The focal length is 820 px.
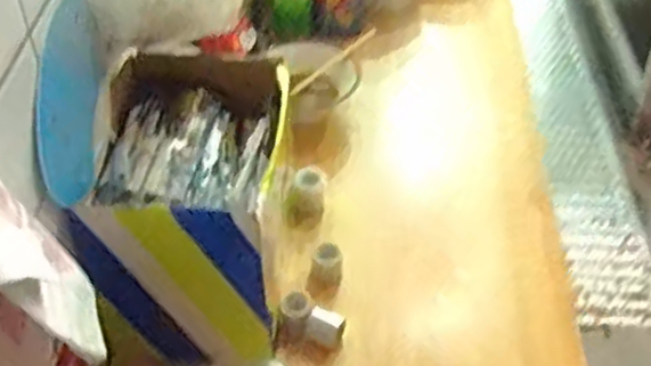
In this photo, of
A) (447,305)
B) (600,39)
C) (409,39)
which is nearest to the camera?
(447,305)

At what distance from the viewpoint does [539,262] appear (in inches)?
45.48

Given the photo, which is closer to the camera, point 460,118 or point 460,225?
point 460,225

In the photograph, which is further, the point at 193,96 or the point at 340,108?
the point at 340,108

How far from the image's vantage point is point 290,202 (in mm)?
1194

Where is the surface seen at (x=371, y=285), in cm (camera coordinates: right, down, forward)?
(6.2, 14.0, 113.7)

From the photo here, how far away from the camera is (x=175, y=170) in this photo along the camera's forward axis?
96.1 centimetres

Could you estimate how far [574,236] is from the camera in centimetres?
213.6

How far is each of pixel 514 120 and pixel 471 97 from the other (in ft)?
0.285

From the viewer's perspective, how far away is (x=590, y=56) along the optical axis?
2.633m

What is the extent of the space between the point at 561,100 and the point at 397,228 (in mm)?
1520

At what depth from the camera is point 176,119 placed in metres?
1.008

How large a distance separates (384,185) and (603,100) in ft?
4.790

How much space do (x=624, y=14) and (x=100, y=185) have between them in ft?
7.289

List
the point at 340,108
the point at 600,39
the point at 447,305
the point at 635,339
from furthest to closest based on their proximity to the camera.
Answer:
the point at 600,39 → the point at 635,339 → the point at 340,108 → the point at 447,305

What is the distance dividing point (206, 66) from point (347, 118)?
37.1 centimetres

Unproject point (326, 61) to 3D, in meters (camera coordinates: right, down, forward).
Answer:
(0.001, -0.211, 1.409)

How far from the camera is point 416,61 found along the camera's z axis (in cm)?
148.3

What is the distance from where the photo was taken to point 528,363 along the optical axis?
3.388 ft

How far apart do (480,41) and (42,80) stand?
966mm

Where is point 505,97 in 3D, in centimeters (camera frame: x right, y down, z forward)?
(31.4, -15.0, 144.5)

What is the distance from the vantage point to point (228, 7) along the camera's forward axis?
3.465 feet

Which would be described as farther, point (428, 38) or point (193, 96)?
point (428, 38)
